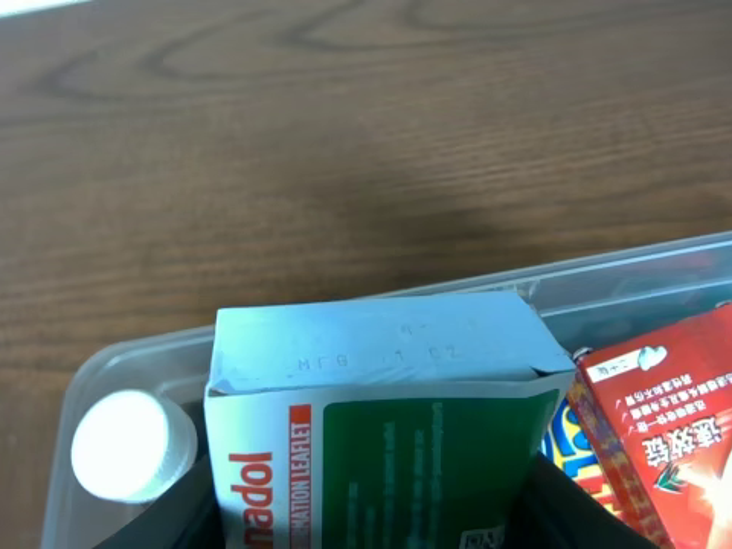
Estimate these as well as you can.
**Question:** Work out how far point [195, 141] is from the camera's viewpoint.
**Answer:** 34.5 centimetres.

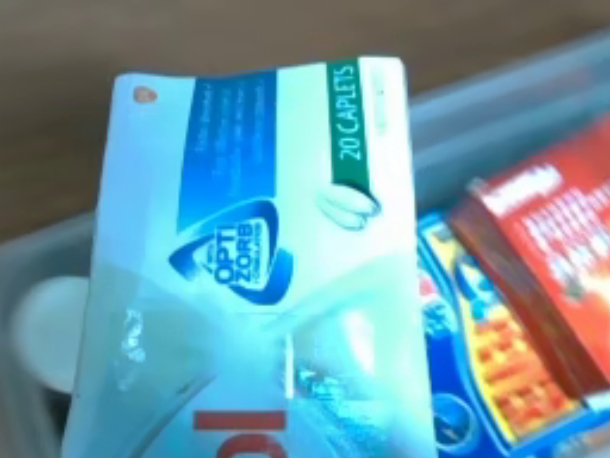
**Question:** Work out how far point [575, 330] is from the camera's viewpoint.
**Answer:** 28.4 centimetres.

